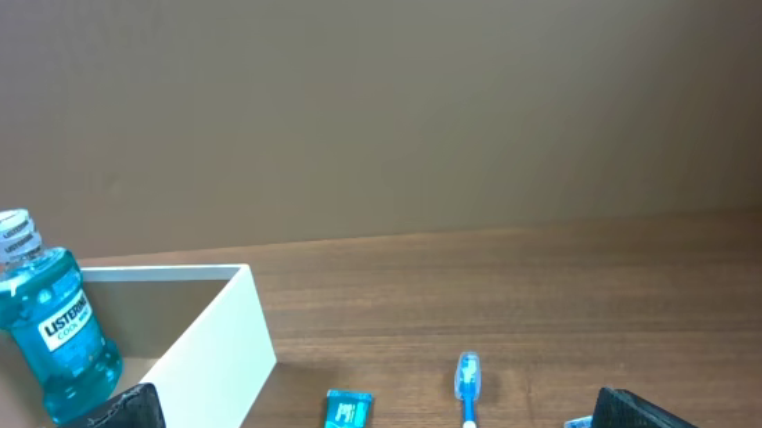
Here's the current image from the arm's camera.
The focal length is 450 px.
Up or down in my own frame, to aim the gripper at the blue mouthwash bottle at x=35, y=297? Move the gripper down.
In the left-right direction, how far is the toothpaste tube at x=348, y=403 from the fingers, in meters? 0.032 m to the left, more or less.
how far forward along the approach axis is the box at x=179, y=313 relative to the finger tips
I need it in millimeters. 253 mm.
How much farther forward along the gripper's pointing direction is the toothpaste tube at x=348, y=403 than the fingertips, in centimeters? Looks like 18.3 cm.
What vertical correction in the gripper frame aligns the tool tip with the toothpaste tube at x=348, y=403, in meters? You'd move 0.178 m down.
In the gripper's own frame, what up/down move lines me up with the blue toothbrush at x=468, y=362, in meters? Move the gripper 0.155 m down.
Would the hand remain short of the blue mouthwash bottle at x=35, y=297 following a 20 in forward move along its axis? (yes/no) no
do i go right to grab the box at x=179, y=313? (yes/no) no
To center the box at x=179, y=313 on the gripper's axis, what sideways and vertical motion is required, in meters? Go 0.183 m to the left and 0.145 m down.
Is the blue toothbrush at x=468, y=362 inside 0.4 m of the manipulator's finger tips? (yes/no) yes
